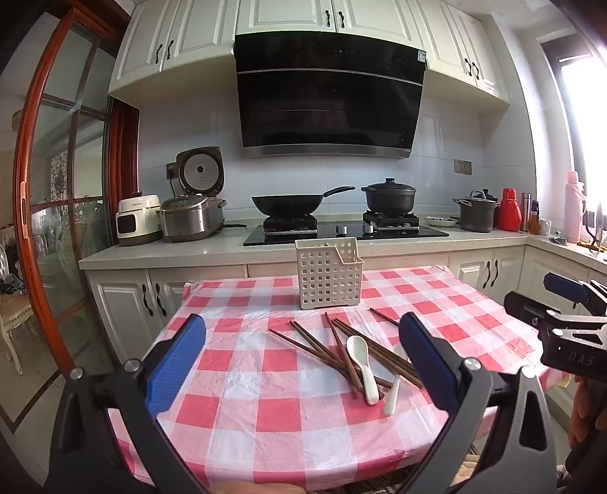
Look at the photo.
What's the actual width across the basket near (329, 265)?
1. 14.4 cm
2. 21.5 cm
1.
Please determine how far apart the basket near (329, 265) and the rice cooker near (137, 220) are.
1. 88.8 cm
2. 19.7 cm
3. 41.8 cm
1.
